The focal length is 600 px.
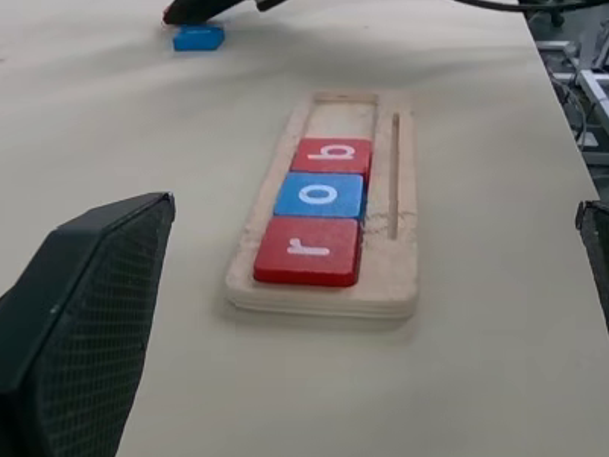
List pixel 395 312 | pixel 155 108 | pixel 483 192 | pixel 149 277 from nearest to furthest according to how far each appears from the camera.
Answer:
pixel 149 277 → pixel 395 312 → pixel 483 192 → pixel 155 108

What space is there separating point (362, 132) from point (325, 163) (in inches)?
1.59

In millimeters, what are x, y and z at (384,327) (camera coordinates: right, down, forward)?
(25, 31, 188)

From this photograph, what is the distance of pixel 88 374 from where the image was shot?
0.071 m

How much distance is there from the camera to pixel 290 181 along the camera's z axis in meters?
0.231

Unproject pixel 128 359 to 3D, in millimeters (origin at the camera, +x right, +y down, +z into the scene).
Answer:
(-24, 18, 83)

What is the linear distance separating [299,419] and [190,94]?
0.237m

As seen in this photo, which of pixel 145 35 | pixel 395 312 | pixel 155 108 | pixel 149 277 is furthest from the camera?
pixel 145 35

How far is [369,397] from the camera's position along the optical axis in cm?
16.6

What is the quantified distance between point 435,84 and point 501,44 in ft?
0.291

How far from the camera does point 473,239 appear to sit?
8.84 inches

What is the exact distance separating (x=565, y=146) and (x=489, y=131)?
3.8cm

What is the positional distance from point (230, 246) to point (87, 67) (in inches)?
9.07

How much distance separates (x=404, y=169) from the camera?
24.2 centimetres

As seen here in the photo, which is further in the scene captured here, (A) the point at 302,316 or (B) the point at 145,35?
(B) the point at 145,35

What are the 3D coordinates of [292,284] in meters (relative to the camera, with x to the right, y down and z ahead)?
(-0.004, 0.017, 0.188)

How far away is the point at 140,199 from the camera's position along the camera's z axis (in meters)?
0.096

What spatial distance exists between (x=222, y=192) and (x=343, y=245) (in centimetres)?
8.6

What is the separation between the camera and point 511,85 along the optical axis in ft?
1.116

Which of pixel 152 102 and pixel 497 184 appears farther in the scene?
pixel 152 102

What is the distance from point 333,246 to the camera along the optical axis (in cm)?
19.2

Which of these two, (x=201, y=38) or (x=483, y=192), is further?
(x=201, y=38)

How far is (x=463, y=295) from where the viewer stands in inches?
7.86
